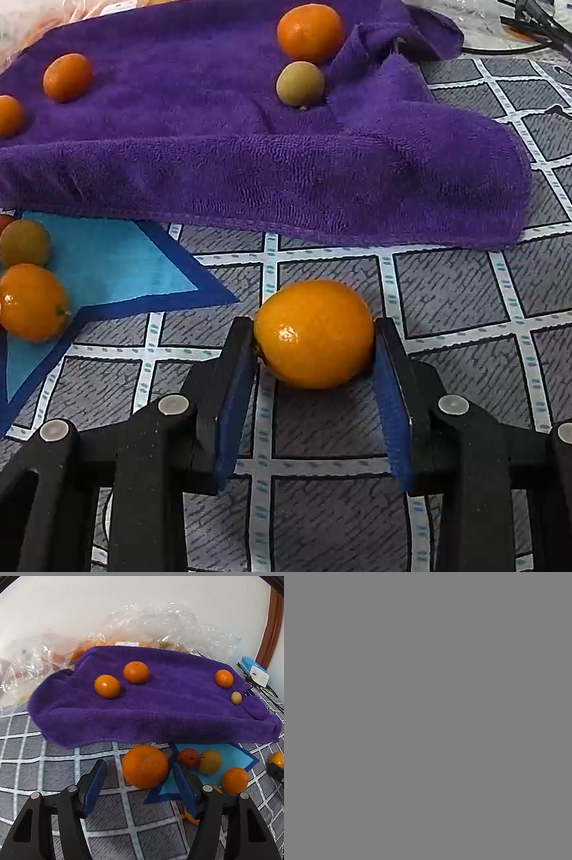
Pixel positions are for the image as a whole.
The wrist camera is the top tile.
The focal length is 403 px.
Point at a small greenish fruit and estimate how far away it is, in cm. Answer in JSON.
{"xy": [300, 84], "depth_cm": 19.7}
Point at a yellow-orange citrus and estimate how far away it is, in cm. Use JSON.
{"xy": [316, 334], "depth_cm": 10.0}
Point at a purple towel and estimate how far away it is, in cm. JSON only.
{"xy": [208, 148], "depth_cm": 14.0}
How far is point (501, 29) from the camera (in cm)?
28.4
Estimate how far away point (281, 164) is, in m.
0.138
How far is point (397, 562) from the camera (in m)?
0.077
